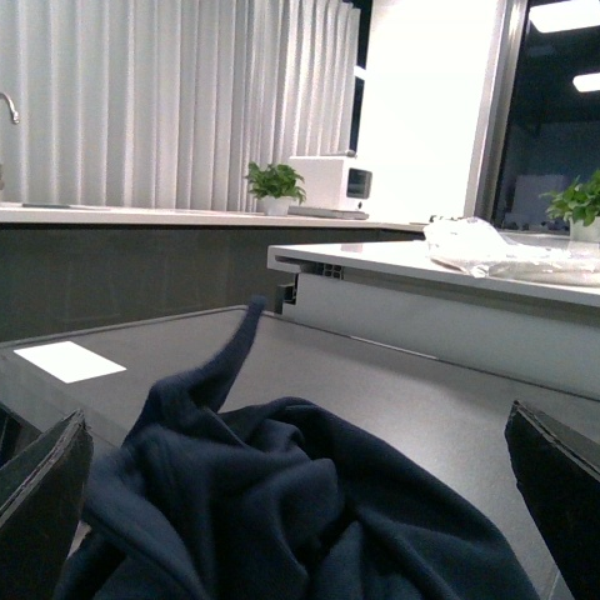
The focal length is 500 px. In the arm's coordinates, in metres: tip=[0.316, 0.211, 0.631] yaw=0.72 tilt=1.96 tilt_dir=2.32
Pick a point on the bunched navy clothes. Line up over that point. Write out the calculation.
Bunched navy clothes: at (271, 499)
Spot straight below the gripper: below the picture
Offset right in the picture: about 0.010 m
Offset up in the picture: about 0.101 m
Picture right, in the arm's axes = (cos(yaw), sin(yaw)) = (cos(0.72), sin(0.72)) = (0.752, 0.659)
Picture up, in the arm's axes = (-sin(yaw), cos(yaw)) = (-0.659, 0.752)
Move = offset right * picture right + offset up * picture up = 0.010 * (0.752, 0.659) + 0.101 * (-0.659, 0.752) = (-0.059, 0.083) m
New position = tip + move = (0.316, 0.211) + (-0.059, 0.083) = (0.257, 0.294) m
Distance to move = sqrt((-0.059)^2 + 0.083^2) = 0.102 m
Lined up before moving (within 0.02 m)? 0.102 >= 0.02, so no
